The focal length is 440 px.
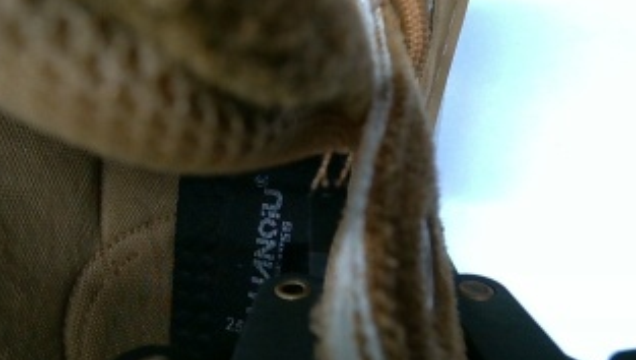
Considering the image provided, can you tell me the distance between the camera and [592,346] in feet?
1.08

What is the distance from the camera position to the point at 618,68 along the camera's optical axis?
0.31m

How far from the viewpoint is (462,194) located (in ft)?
1.11

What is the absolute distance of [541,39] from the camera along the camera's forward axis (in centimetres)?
31.8

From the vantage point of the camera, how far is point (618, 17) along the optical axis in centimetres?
30.8

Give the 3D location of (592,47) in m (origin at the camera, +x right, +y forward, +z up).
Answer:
(0.194, 0.313, 0.093)

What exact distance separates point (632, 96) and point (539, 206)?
0.10 meters

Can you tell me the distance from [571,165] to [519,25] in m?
0.11

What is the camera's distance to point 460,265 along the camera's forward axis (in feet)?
1.12

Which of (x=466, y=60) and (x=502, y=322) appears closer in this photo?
(x=502, y=322)

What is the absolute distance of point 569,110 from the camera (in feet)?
1.05

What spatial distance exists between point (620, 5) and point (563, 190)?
0.13 m

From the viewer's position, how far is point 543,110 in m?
0.32

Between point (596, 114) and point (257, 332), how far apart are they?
33.3 centimetres

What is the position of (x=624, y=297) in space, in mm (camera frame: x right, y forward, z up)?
(228, 323, -88)

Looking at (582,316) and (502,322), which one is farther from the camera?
(582,316)

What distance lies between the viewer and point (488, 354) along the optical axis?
6.2 centimetres

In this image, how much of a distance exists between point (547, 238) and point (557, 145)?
7.0 cm

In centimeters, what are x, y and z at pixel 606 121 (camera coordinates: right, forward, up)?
(20.7, 31.5, 4.2)

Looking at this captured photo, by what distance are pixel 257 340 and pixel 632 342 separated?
0.37 meters
